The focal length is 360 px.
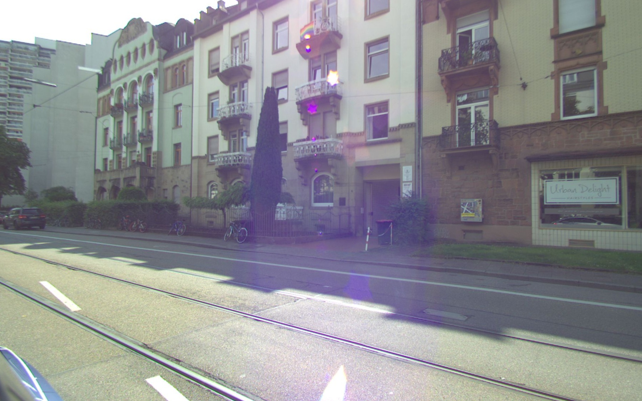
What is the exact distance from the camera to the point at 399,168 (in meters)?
19.6

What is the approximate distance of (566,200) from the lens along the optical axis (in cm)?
1449

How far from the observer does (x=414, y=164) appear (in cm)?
1811

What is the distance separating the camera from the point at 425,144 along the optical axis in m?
18.0

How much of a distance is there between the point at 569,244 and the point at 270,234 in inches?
496

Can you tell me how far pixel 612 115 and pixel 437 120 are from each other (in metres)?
6.66

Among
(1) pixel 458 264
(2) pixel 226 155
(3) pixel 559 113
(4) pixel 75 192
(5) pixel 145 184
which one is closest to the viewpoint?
(1) pixel 458 264

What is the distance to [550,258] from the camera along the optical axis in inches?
404

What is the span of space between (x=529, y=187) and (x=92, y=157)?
1996 inches

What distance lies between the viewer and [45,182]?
199 ft

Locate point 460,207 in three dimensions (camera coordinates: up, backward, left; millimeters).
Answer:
(-295, -16896, -6568)

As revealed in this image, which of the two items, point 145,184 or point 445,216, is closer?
point 445,216

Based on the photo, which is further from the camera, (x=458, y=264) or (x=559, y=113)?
(x=559, y=113)

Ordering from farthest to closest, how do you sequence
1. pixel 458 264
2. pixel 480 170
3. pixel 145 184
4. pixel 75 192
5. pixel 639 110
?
pixel 75 192 → pixel 145 184 → pixel 480 170 → pixel 639 110 → pixel 458 264

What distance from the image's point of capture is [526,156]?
15383mm

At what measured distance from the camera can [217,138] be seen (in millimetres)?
28353

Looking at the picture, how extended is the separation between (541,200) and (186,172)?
1028 inches

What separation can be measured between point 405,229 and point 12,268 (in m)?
13.1

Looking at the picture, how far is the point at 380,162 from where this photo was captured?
19.2 meters

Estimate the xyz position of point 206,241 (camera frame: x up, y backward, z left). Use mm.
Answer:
(-1965, -17612, 5676)

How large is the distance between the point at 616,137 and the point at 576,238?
3.97 metres

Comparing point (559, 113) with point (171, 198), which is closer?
point (559, 113)

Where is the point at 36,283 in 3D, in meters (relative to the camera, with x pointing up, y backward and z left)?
(-1.62, -7.03, 5.69)
